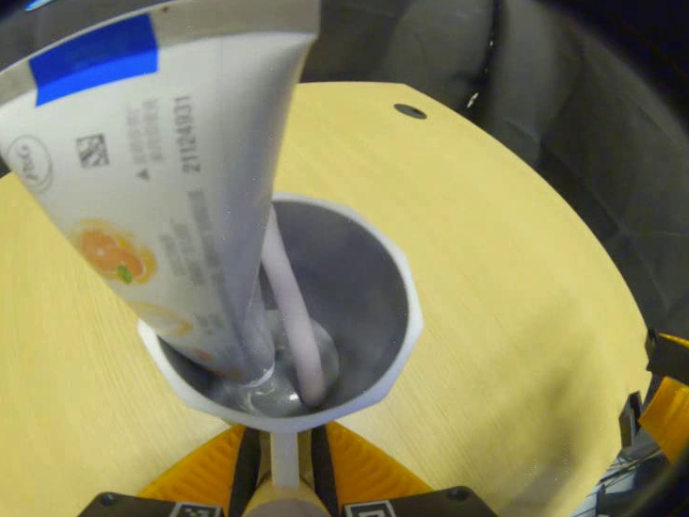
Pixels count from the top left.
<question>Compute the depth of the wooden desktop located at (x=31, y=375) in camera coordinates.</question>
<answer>10.0 centimetres</answer>
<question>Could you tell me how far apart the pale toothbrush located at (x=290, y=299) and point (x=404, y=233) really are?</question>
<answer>16.2 centimetres</answer>
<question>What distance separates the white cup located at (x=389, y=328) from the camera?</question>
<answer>9.8 centimetres</answer>
